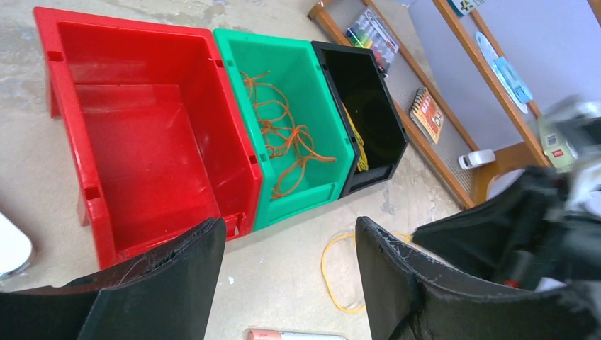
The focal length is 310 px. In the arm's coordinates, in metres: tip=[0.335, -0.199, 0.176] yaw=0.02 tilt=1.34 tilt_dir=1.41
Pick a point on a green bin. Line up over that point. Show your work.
Green bin: pixel (255, 53)
Where the gripper would land: (186, 266)
Error right in the picture ≈ 0.014 m
Error up in the picture ≈ 0.201 m
Picture right, in the arm's axes = (cos(yaw), sin(yaw)) = (cos(0.02), sin(0.02)) = (1.000, 0.020)
Picture up, in the arm's axes = (-sin(yaw), cos(yaw)) = (-0.020, 1.000)
Move = error right × picture right + error up × picture up = 0.014 × (1.000, 0.020) + 0.201 × (-0.020, 1.000) = (0.010, 0.201) m
Goal = tip + move = (0.335, -0.199) + (0.010, 0.201) = (0.345, 0.002) m
Length of the move = √(0.010² + 0.201²) = 0.201 m
Lined up to begin with (within 0.02 m)? 0.201 ≥ 0.02, so no
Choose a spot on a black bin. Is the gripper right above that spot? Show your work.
Black bin: pixel (354, 74)
Where the gripper would land: (186, 266)
Error right in the picture ≈ 0.170 m
Error up in the picture ≈ 0.271 m
Picture right, in the arm's axes = (cos(yaw), sin(yaw)) = (cos(0.02), sin(0.02)) = (1.000, 0.020)
Picture up, in the arm's axes = (-sin(yaw), cos(yaw)) = (-0.020, 1.000)
Move = error right × picture right + error up × picture up = 0.170 × (1.000, 0.020) + 0.271 × (-0.020, 1.000) = (0.165, 0.274) m
Goal = tip + move = (0.335, -0.199) + (0.165, 0.274) = (0.500, 0.075) m
Length of the move = √(0.165² + 0.274²) = 0.320 m
Lined up (within 0.02 m)? 0.320 ≥ 0.02, so no
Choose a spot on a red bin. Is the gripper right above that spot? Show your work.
Red bin: pixel (142, 99)
Where the gripper would land: (186, 266)
Error right in the picture ≈ -0.068 m
Error up in the picture ≈ 0.145 m
Picture right, in the arm's axes = (cos(yaw), sin(yaw)) = (cos(0.02), sin(0.02)) = (1.000, 0.020)
Picture up, in the arm's axes = (-sin(yaw), cos(yaw)) = (-0.020, 1.000)
Move = error right × picture right + error up × picture up = -0.068 × (1.000, 0.020) + 0.145 × (-0.020, 1.000) = (-0.071, 0.144) m
Goal = tip + move = (0.335, -0.199) + (-0.071, 0.144) = (0.264, -0.055) m
Length of the move = √((-0.071)² + 0.144²) = 0.161 m
Lined up (within 0.02 m)? 0.161 ≥ 0.02, so no
